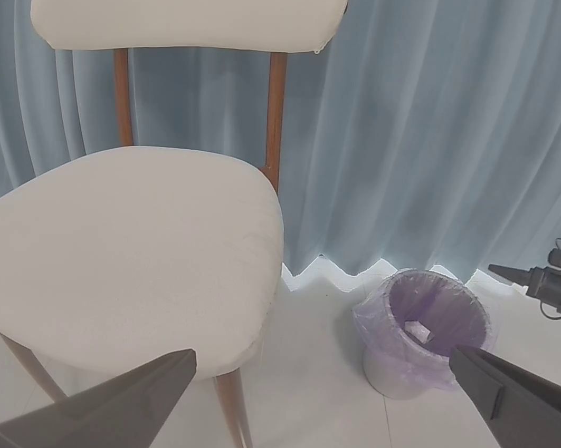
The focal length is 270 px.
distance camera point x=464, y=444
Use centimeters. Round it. Roughly 46 cm from the viewpoint.
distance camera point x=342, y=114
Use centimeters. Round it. Roughly 59 cm from the viewpoint.
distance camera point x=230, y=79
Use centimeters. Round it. Roughly 55 cm from the viewpoint.
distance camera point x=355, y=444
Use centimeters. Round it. Roughly 50 cm from the viewpoint.
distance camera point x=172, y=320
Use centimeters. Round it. Roughly 20 cm from the viewpoint.
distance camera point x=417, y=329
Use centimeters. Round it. Roughly 60 cm from the viewpoint.
